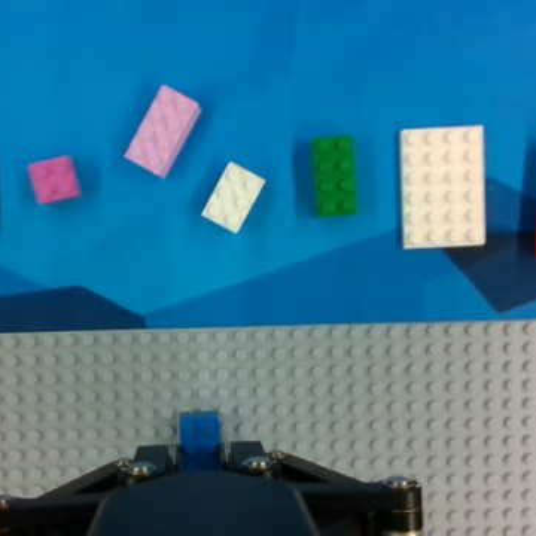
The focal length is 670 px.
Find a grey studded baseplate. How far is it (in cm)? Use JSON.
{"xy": [517, 411], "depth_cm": 28.6}
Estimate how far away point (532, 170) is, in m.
0.28
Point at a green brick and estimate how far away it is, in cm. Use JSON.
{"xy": [335, 173], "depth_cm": 26.9}
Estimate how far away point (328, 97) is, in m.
0.28
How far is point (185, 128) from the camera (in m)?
0.27
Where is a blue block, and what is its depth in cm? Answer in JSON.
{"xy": [198, 429], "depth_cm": 27.4}
